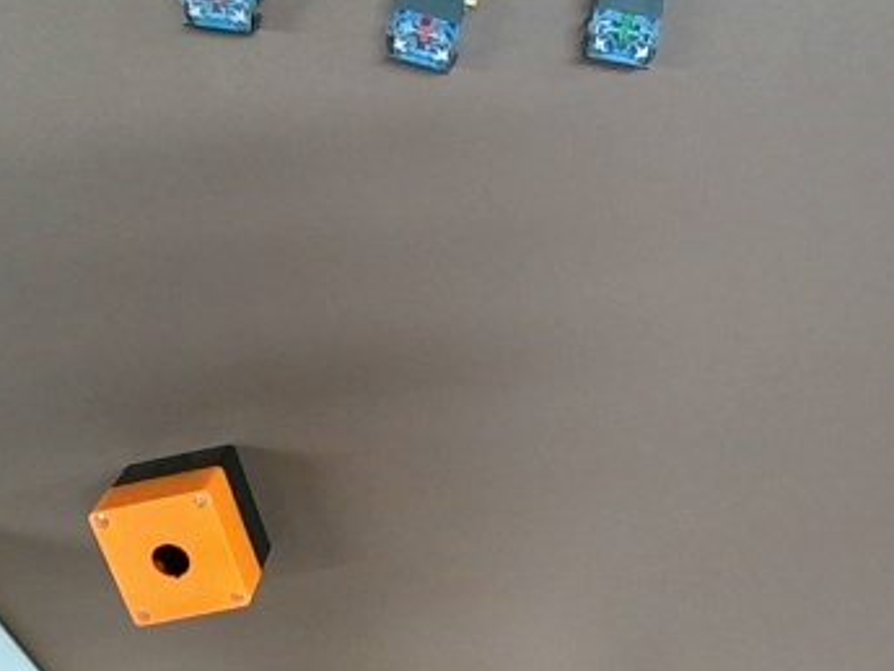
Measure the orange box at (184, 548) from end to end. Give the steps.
Physical size ≈ 9.8 cm
Edges: (155, 461), (206, 613)
Size in the image = √((206 − 155)² + (613 − 461)²) = 160 px
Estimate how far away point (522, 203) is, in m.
0.55
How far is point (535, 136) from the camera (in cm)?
53.8
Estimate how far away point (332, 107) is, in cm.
53.1
